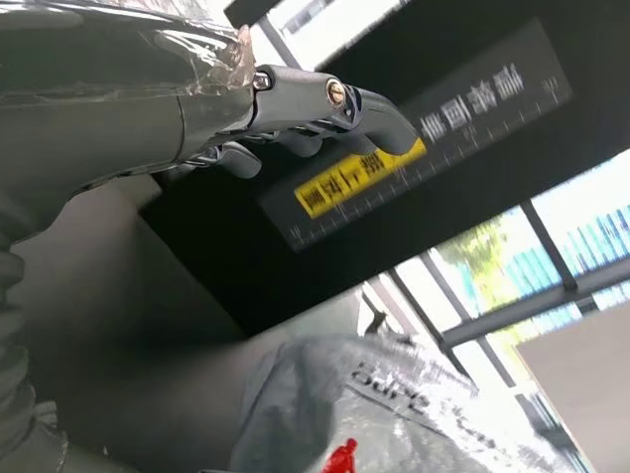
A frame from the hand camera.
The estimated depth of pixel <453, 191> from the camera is 0.249 m.
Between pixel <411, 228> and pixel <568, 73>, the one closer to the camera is pixel <568, 73>.
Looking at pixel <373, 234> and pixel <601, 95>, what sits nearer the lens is pixel <601, 95>.
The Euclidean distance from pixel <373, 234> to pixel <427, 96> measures 0.087 m.
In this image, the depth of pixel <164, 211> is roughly 0.299 m.
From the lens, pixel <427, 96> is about 0.229 m away.
